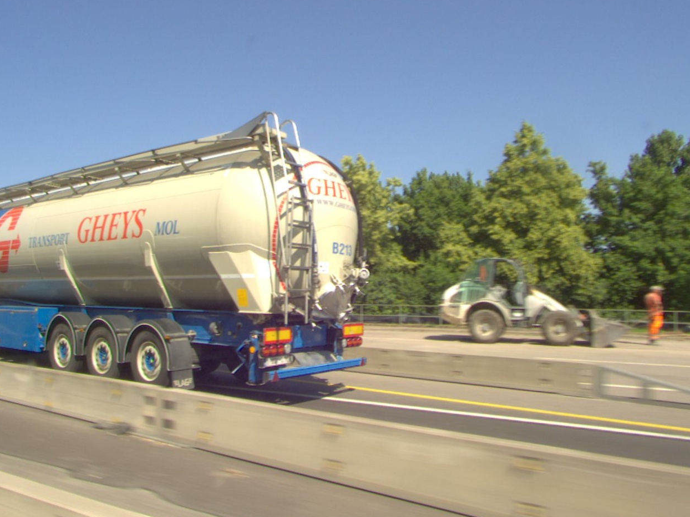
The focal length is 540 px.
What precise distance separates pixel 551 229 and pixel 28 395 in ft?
85.4

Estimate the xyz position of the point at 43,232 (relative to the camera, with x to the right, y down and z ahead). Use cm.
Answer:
(-585, -49, 1016)

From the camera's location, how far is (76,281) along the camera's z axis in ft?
32.7

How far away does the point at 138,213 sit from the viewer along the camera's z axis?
28.0ft

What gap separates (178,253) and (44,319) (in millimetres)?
4019

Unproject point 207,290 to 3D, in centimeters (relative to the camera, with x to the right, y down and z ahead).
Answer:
(-209, 46, 808)

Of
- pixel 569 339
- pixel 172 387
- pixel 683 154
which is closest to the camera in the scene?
pixel 172 387

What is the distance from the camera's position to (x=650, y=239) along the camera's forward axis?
1144 inches

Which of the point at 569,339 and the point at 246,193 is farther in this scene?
the point at 569,339

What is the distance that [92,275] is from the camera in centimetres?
950

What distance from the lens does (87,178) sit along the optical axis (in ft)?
33.4

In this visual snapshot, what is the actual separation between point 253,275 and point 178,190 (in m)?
2.01

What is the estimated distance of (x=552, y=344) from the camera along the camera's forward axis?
55.7 feet

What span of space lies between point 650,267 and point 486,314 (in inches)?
549

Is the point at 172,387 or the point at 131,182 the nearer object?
the point at 172,387

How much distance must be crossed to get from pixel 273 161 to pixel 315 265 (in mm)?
1656

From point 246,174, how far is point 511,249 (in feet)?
77.1

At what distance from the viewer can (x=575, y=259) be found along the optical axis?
27520 mm

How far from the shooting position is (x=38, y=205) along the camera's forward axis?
10.7 m

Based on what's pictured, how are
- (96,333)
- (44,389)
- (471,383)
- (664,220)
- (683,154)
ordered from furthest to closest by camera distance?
(683,154) > (664,220) > (471,383) > (96,333) > (44,389)

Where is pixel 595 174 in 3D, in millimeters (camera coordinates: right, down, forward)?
(14213, -4561, 32674)

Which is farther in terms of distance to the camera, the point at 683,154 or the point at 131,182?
the point at 683,154

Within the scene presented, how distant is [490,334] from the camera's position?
1747cm
